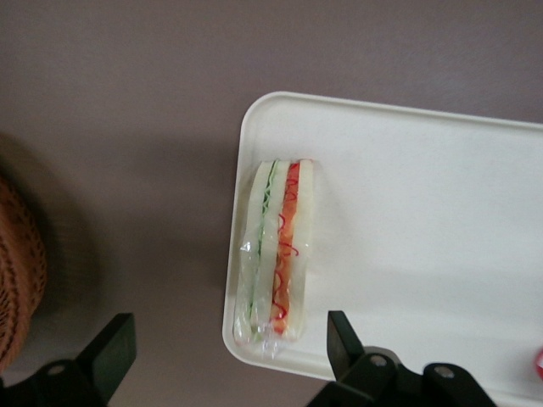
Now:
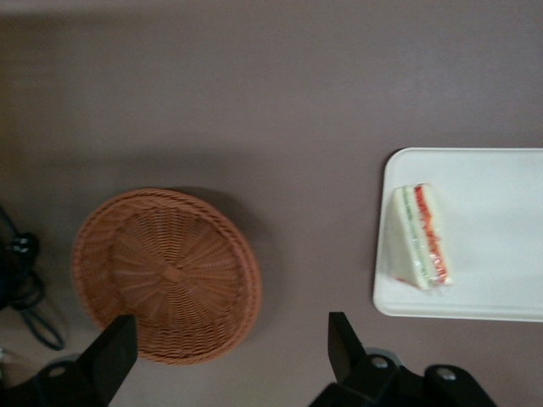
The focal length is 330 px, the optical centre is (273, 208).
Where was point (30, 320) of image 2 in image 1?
out of view
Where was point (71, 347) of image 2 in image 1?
out of view
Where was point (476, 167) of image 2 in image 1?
[393, 141]
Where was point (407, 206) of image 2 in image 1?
[267, 191]
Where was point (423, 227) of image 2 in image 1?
[279, 229]
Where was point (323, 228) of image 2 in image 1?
[151, 212]
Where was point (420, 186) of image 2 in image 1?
[298, 162]
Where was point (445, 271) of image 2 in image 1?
[285, 313]
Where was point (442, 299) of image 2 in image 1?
hidden
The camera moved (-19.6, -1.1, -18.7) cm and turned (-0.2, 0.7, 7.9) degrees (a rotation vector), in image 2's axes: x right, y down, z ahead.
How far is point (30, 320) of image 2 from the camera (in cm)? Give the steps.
Same point in image 1: out of view, so can't triangulate
Estimated depth ≈ 59.4 cm
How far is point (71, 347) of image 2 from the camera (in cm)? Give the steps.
Same point in image 1: out of view, so can't triangulate
Estimated depth ≈ 61.0 cm
